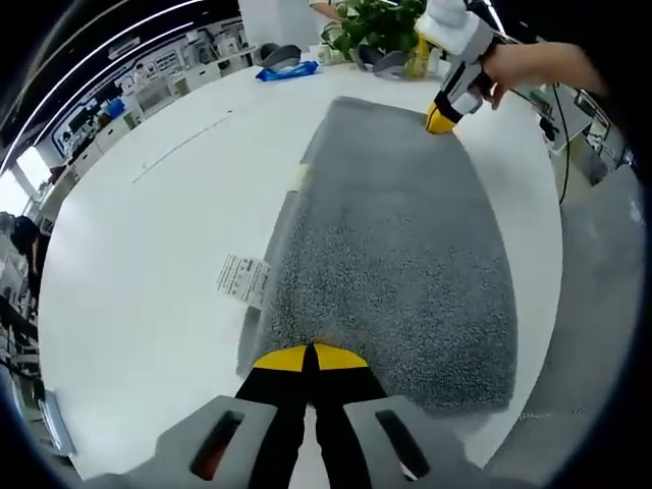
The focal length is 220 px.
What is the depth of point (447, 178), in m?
0.177
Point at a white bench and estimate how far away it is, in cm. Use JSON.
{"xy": [153, 234], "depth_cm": 19.1}
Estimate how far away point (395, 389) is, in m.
0.097
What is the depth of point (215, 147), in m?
0.271
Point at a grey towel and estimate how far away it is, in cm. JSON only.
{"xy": [397, 234], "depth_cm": 14.7}
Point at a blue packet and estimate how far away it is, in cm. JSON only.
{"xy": [288, 71], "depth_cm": 44.7}
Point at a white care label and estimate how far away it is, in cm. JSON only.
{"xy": [245, 276], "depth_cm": 14.1}
